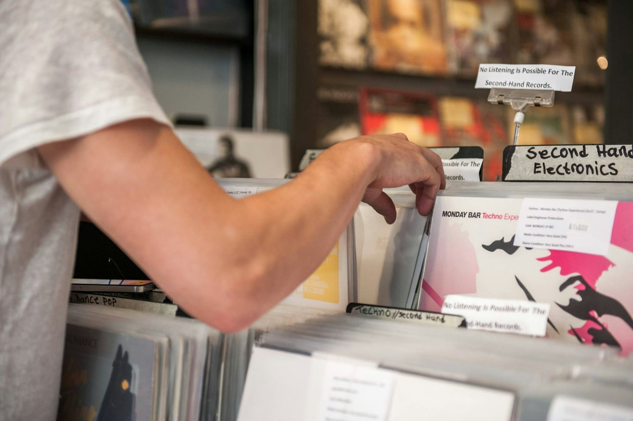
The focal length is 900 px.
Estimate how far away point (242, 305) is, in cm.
87.7
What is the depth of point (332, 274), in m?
1.127
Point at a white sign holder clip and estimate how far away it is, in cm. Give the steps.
Location: (521, 102)
Endpoints: (488, 102), (553, 101)
Apparent span = sqrt((553 - 488)^2 + (102 - 101)^2) = 65 px
True span ≈ 8.3 cm
Distance from the camera = focal length * true span / apparent span = 900 * 8.3 / 65 = 114.9 cm
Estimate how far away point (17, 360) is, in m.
0.948
